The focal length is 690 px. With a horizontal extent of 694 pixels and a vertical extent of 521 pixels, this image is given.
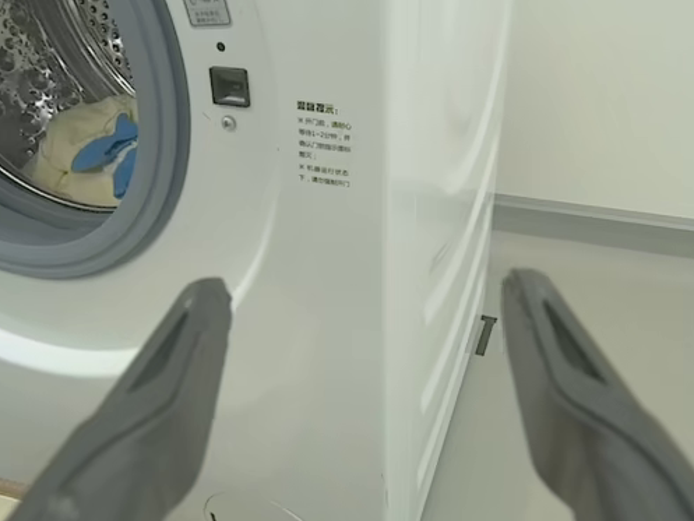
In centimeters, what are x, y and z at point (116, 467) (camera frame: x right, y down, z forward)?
(-2.5, 2.2, 7.7)

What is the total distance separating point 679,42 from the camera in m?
0.879

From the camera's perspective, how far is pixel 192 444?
9.1 centimetres

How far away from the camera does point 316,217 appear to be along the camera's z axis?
1.242ft

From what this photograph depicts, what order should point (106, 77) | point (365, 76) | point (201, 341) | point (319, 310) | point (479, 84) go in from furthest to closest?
point (106, 77), point (479, 84), point (319, 310), point (365, 76), point (201, 341)

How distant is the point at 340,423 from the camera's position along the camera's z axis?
0.468 metres

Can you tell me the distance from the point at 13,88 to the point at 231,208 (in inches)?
15.50

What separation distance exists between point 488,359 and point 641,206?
368 mm

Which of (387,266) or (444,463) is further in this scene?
(444,463)

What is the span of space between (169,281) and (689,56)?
2.495 ft

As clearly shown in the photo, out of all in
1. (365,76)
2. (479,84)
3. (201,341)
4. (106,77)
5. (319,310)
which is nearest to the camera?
(201,341)

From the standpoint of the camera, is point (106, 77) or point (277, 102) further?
point (106, 77)

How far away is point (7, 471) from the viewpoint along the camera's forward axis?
2.206 feet

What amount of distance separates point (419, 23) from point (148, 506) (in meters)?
0.306

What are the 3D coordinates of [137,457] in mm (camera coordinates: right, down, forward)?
(-23, 22, 80)

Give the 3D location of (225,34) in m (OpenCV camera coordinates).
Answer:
(-0.064, -0.119, 0.354)

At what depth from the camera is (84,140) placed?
656 mm

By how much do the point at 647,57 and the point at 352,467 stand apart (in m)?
0.709

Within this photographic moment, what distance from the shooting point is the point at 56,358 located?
55.7 centimetres

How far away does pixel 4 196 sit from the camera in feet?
1.868

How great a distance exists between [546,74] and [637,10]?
14.3cm

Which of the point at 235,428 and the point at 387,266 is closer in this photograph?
the point at 387,266

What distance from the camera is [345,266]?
391 mm
